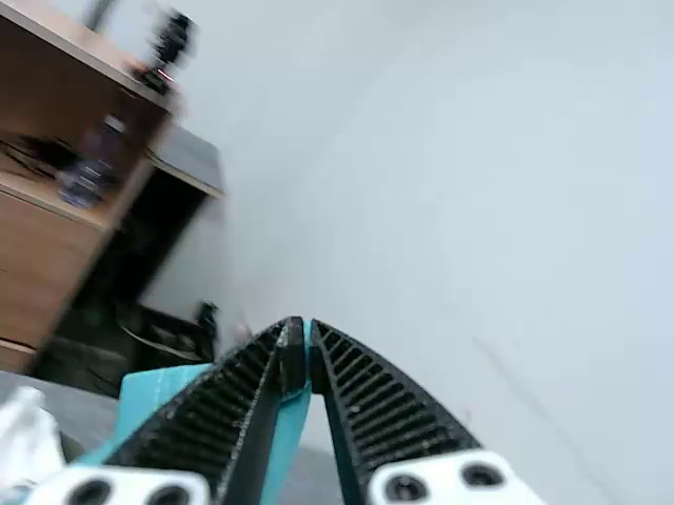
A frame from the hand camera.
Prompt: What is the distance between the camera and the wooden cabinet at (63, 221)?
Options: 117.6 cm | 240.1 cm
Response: 117.6 cm

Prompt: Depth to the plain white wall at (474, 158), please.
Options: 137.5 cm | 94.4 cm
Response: 94.4 cm

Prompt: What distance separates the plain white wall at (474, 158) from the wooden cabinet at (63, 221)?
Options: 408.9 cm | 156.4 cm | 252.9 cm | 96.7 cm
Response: 96.7 cm

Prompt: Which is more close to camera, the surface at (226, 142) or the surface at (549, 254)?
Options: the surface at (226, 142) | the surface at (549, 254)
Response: the surface at (549, 254)

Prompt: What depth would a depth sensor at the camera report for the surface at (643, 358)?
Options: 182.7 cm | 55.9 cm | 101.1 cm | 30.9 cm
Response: 55.9 cm

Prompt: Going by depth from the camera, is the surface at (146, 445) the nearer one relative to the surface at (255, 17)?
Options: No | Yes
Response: Yes

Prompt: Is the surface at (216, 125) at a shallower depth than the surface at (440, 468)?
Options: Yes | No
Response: No

